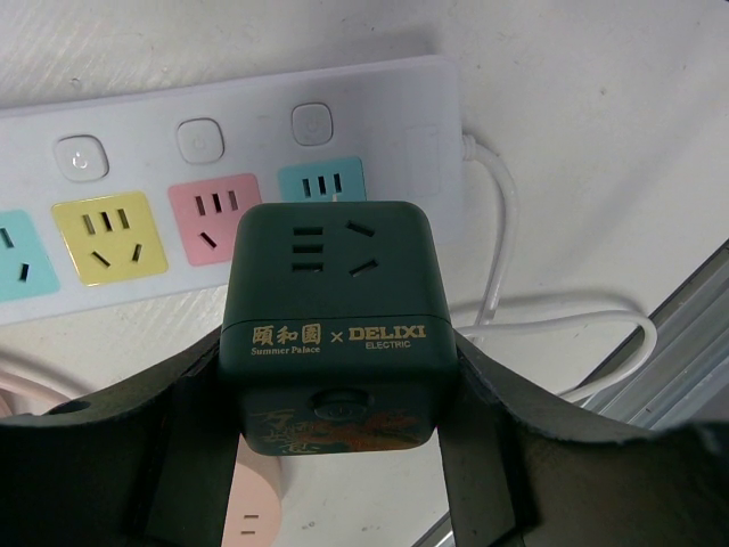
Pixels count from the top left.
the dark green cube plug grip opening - 54 millimeters.
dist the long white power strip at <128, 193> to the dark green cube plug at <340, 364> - 118 millimeters.
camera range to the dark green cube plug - 98 millimeters.
